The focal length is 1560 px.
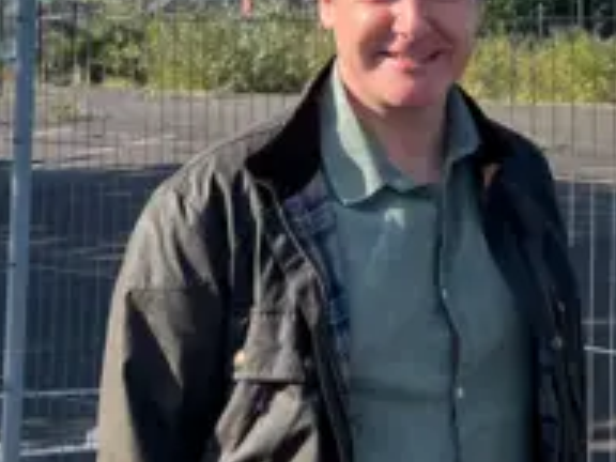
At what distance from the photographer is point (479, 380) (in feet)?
7.66

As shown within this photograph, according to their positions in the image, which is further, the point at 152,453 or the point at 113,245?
the point at 113,245

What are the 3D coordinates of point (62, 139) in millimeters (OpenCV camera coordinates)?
(-642, -246, 4340)

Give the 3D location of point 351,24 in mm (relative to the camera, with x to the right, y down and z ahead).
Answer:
(64, -305, 2315)

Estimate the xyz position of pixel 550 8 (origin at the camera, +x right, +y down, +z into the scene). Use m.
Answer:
(0.51, -0.47, 3.25)

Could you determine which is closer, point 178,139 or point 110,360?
point 110,360

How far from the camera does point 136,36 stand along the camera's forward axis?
13.6 ft

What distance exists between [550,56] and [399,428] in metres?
1.24

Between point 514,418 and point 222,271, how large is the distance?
1.63ft

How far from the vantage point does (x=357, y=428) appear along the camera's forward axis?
229 cm

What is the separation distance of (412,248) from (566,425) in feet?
1.21

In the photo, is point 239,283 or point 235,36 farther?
point 235,36

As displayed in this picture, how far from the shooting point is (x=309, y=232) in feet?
7.56

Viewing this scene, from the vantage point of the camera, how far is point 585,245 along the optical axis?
3768mm

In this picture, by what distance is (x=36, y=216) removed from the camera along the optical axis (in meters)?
4.71

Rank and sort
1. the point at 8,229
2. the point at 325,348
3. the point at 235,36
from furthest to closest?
1. the point at 8,229
2. the point at 235,36
3. the point at 325,348

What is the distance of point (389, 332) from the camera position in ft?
7.52

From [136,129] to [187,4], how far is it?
40cm

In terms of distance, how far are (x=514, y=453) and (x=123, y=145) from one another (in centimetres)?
213

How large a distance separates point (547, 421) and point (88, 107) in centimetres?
220

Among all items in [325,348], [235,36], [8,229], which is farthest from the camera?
[8,229]

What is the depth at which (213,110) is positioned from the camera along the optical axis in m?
3.88

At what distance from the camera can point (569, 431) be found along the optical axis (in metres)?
2.41
